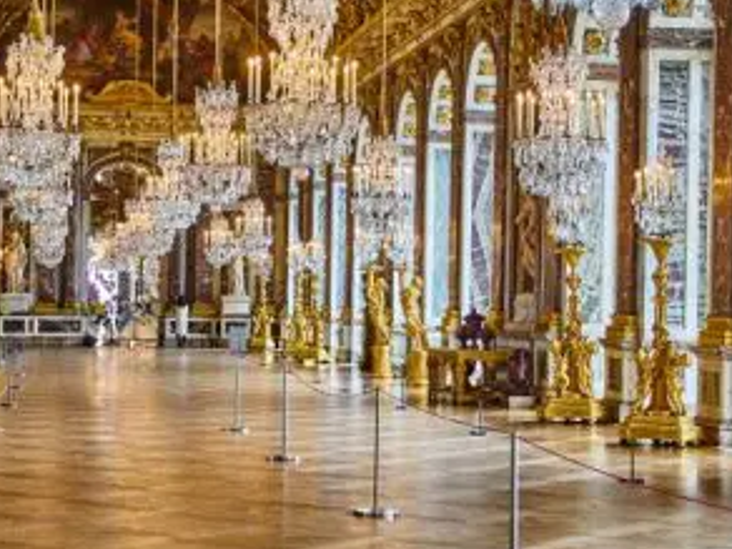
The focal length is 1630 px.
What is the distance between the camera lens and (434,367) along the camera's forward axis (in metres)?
22.3

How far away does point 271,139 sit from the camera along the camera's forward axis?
15.3m

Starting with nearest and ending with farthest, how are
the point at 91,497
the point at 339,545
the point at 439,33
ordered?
the point at 339,545, the point at 91,497, the point at 439,33

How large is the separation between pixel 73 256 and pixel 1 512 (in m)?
41.3

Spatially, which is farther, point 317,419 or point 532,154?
point 317,419

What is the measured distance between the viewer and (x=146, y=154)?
51026mm

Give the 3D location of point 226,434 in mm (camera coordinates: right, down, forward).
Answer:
(-1430, 1648, 16631)

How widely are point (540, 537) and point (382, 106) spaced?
23150mm

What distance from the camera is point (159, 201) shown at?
3443cm

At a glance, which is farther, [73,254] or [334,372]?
[73,254]

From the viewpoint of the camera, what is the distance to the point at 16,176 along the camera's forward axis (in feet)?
59.1

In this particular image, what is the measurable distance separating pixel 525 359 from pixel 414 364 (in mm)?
5190

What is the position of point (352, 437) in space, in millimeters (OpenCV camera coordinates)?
(-144, 1667, 16630)

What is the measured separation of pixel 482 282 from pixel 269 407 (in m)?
8.38

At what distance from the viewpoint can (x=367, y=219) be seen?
82.5ft

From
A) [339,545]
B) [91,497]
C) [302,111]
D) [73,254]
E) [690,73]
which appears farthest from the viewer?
[73,254]

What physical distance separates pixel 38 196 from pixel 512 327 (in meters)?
7.44

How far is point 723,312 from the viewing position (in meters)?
16.2

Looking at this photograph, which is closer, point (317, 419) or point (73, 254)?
point (317, 419)

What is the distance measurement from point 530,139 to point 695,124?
4.00m

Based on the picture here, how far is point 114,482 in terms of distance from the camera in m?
12.0

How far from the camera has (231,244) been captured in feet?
141

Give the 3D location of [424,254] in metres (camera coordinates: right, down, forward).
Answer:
(1.07, -0.37, 29.92)
